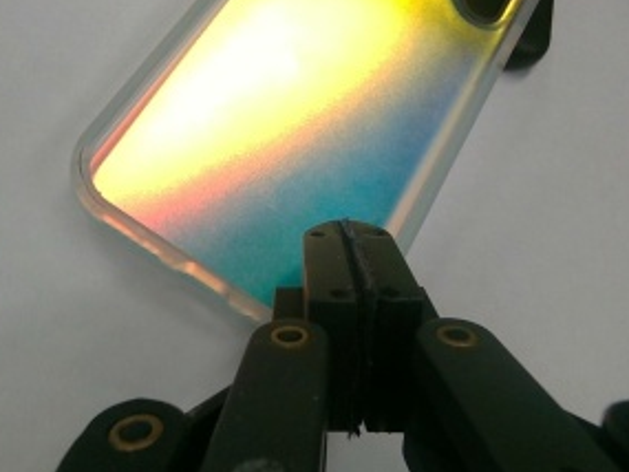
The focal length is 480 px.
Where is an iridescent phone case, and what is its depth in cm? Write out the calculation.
Pixel: (285, 124)
Endpoints: (171, 36), (442, 179)
Apparent size = sqrt((442 - 171)^2 + (179 - 36)^2) = 306 px
Real size: about 8.4 cm
Depth = focal length * real size / apparent size = 480 * 8.4 / 306 = 13.2 cm
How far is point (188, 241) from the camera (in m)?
0.111
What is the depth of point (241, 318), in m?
0.110
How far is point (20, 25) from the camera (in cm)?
11.1
